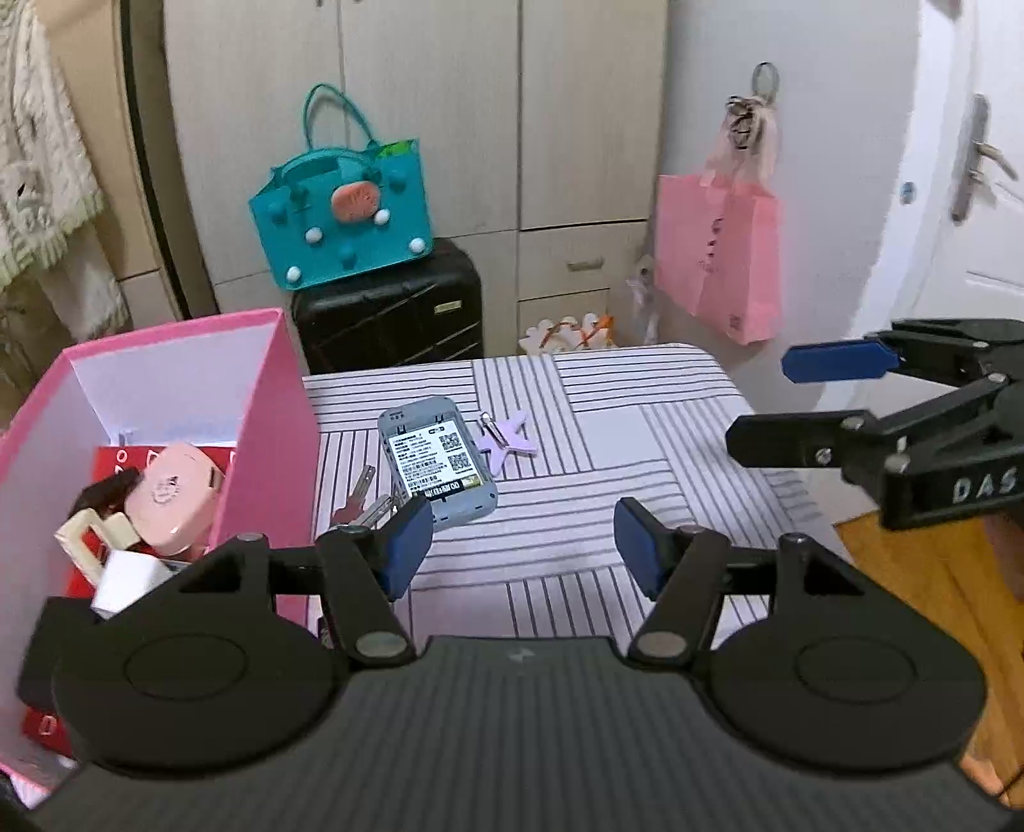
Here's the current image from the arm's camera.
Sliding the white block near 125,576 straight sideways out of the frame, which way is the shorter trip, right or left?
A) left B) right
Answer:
A) left
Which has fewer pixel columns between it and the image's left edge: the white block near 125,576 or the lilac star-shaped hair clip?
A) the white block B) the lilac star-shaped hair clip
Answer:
A) the white block
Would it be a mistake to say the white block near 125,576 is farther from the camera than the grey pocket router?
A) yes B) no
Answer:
A) yes
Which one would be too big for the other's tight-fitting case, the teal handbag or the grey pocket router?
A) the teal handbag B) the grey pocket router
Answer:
A) the teal handbag
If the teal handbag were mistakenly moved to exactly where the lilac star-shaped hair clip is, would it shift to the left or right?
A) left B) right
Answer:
B) right
